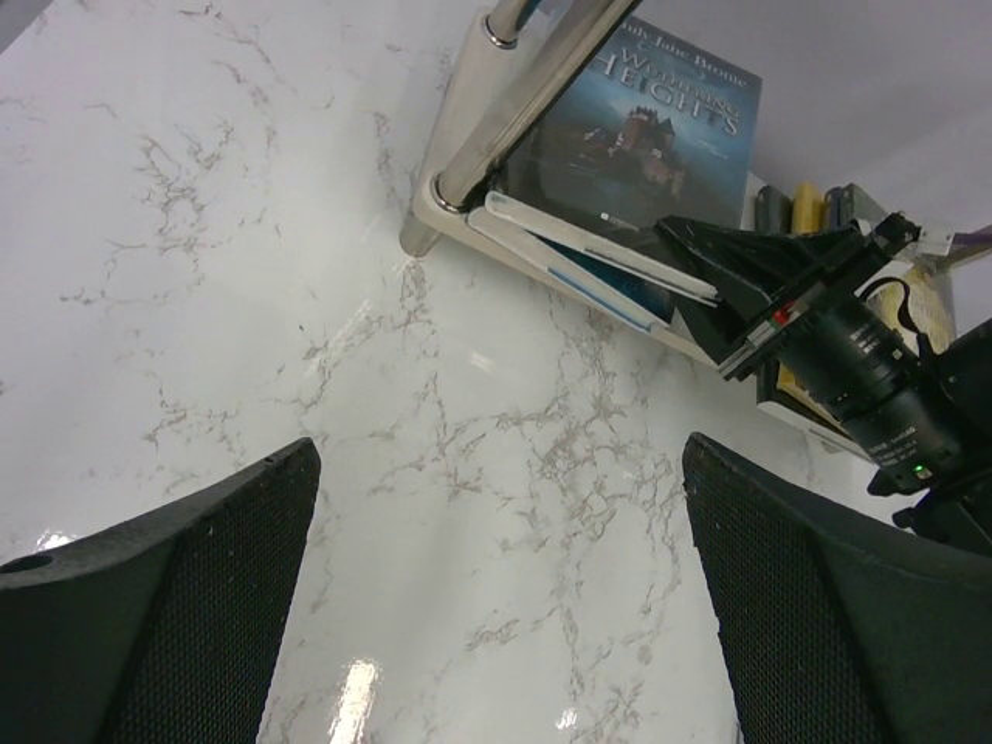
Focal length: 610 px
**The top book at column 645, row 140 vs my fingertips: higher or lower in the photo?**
Higher

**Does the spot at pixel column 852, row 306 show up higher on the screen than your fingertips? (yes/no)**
Yes

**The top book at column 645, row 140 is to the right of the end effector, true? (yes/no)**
Yes

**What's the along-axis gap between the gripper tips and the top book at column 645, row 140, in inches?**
Approx. 12 inches

